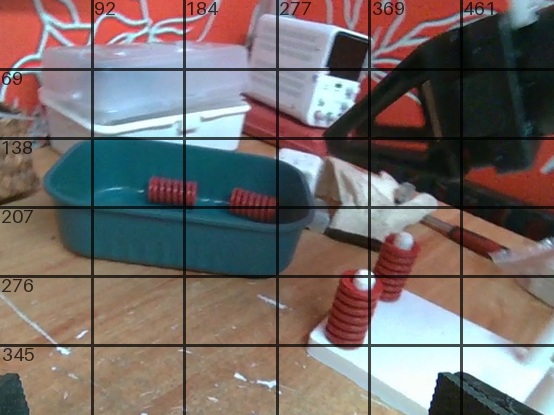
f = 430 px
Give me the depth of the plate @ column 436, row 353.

Approximately 31.8cm

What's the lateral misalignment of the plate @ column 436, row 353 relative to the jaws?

Right by 15.7cm

